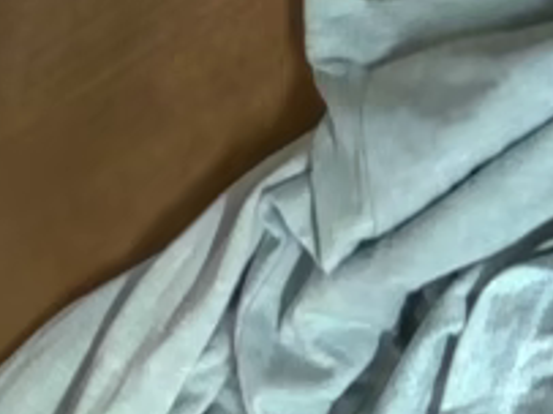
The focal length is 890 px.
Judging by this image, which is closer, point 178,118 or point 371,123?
point 371,123

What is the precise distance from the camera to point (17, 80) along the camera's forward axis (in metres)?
0.399

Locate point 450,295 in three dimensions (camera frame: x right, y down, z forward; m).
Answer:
(0.058, 0.030, 0.309)

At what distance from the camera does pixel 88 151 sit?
0.384m

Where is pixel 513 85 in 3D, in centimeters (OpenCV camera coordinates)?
(7.7, -4.0, 30.5)

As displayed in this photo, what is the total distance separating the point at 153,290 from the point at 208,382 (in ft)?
0.144

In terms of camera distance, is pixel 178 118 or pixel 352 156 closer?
pixel 352 156

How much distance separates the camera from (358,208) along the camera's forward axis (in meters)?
0.316

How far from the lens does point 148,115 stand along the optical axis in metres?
0.374

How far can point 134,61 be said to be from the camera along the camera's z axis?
1.236 feet

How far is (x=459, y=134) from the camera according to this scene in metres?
0.311

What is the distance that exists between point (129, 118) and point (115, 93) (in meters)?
0.013

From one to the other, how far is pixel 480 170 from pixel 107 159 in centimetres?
15.8

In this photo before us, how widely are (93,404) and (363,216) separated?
0.486 ft

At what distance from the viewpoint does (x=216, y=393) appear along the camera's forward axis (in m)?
0.353

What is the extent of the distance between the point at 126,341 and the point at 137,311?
0.015 meters

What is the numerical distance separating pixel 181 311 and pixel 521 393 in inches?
5.24

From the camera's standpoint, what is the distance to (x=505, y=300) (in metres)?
0.304

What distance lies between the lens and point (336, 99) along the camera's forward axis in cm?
33.3

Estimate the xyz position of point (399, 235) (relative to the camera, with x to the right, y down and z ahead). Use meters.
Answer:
(0.041, 0.010, 0.315)
